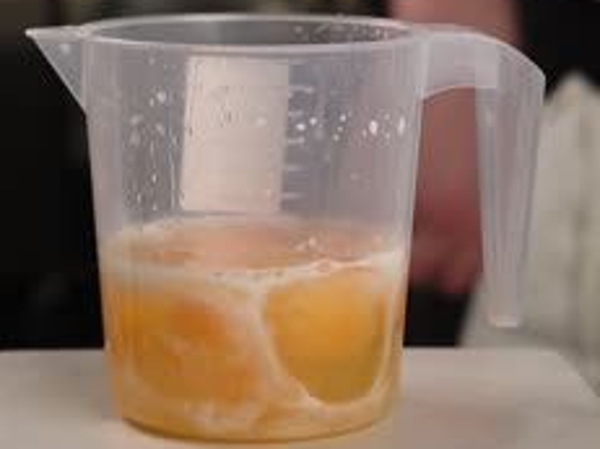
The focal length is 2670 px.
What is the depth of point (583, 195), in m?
1.48
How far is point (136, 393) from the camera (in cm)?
95.5
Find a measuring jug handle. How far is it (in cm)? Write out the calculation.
Location: (497, 149)
Edge pixels: (479, 35), (518, 323)
Span in pixels = √((518 - 479)² + (323 - 35)²) = 291 px
Physical span ≈ 10.8 cm
Distance from the camera = focal length · physical span / span in pixels = 2670 · 10.8 / 291 = 99.1 cm
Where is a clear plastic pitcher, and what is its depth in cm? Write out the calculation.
Location: (279, 208)
Edge pixels: (112, 390), (445, 32)
Span in pixels = √((445 - 112)² + (390 - 32)²) = 489 px
Physical span ≈ 17.6 cm
Distance from the camera = focal length · physical span / span in pixels = 2670 · 17.6 / 489 = 96.1 cm
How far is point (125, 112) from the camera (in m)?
0.97
